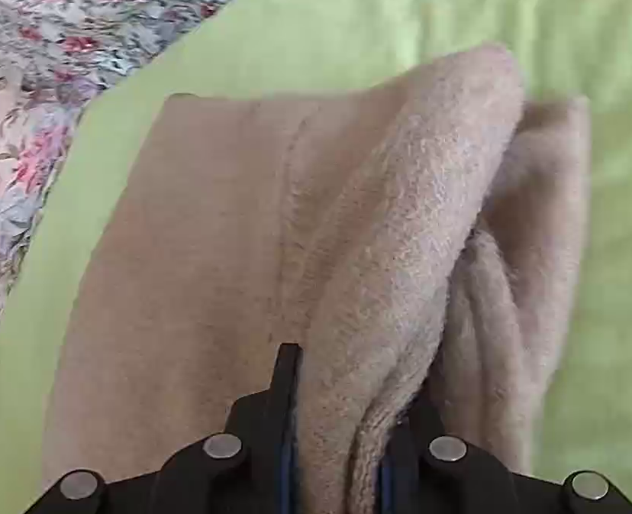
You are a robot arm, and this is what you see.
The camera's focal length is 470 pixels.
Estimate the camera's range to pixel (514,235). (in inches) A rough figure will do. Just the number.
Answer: 5
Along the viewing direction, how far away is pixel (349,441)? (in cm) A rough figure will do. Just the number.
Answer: 8
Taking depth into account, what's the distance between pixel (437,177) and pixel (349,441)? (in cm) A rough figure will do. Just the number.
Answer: 6
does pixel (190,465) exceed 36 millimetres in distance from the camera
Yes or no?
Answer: yes
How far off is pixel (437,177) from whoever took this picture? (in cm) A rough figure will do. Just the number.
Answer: 10
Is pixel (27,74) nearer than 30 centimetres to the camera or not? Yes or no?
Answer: no
